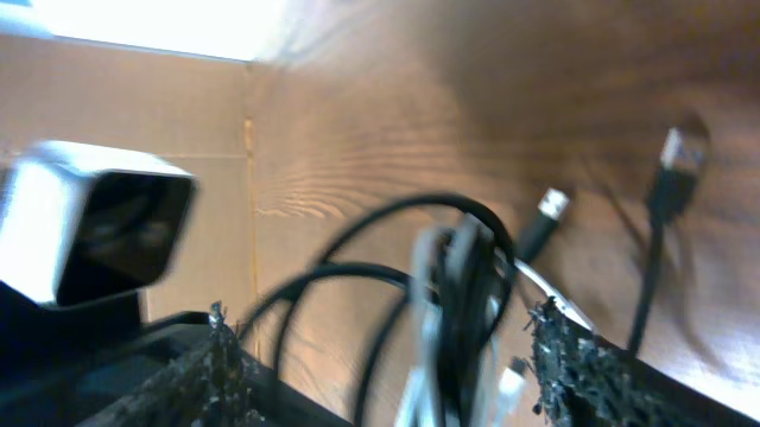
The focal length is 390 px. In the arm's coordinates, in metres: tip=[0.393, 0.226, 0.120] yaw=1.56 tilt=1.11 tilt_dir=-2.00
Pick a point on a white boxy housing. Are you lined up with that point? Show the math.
White boxy housing: at (101, 225)
Going straight down, the gripper lands at: (656, 289)
Gap right in the picture ≈ -0.050 m
Gap up in the picture ≈ 0.029 m
Picture right, in the arm's axes = (cos(yaw), sin(yaw)) = (cos(1.56), sin(1.56)) = (0.011, 1.000)
Picture up, in the arm's axes = (-sin(yaw), cos(yaw)) = (-1.000, 0.011)
Move = gap right × picture right + gap up × picture up = -0.050 × (0.011, 1.000) + 0.029 × (-1.000, 0.011) = (-0.030, -0.050) m
Target = tip + move = (0.393, 0.226) + (-0.030, -0.050) = (0.363, 0.176) m
Length of the move = √((-0.030)² + (-0.050)²) = 0.058 m
Lined up (within 0.02 m)? 0.058 ≥ 0.02, so no
